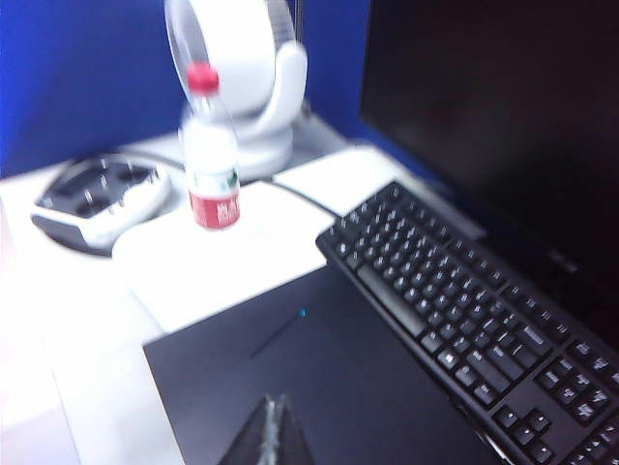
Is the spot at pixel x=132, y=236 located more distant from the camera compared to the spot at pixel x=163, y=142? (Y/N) N.
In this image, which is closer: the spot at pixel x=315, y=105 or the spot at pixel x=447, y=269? spot at pixel x=447, y=269
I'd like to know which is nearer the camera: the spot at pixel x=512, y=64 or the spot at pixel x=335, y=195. spot at pixel x=512, y=64
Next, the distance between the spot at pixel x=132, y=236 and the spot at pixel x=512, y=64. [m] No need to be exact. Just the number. 0.49
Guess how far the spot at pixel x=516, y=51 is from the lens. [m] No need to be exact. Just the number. 0.36
